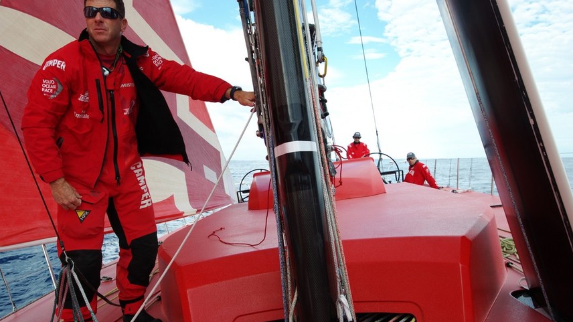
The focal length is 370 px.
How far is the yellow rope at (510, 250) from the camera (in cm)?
232.0
